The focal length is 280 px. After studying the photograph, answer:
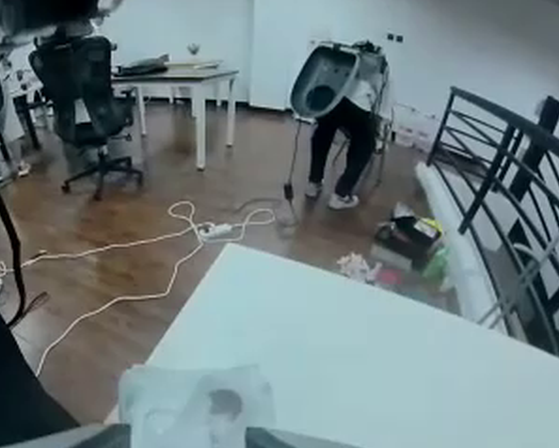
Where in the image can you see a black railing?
[544,217]

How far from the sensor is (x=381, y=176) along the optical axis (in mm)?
3049

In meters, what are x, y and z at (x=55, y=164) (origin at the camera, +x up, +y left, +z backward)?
(0.708, 2.149, -2.280)

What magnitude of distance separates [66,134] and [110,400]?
1.84 meters

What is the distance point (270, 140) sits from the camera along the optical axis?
3341 mm

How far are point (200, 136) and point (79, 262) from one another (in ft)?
5.04

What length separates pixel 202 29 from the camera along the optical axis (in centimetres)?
402.0

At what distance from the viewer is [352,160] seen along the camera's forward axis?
2124 mm

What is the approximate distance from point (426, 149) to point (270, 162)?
9.419 ft

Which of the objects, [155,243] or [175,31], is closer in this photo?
[155,243]

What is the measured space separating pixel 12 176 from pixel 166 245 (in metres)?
2.05

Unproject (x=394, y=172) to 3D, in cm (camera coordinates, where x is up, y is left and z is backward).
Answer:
(57.8, -125.7, -324.2)

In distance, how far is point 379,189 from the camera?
2.76 m

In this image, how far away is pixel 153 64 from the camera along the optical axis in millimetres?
2450

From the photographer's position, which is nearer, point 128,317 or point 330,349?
point 330,349

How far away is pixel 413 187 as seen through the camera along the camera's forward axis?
9.905 feet

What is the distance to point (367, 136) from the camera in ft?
6.55

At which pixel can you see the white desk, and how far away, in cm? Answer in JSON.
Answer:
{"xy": [430, 366], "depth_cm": 28.6}

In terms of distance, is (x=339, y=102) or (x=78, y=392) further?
(x=339, y=102)
